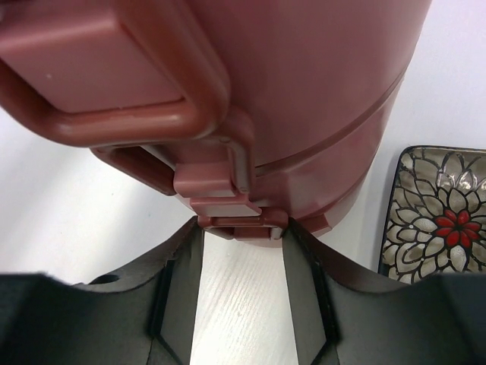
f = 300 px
**Looking down from my wrist, is the black flower-patterned plate @ (434, 235) off to my left?
a: No
b: Yes**
a: No

**Give me the depth of the black flower-patterned plate @ (434, 235).
a: 33.2 cm
b: 21.4 cm
c: 51.7 cm
d: 13.7 cm**
b: 21.4 cm

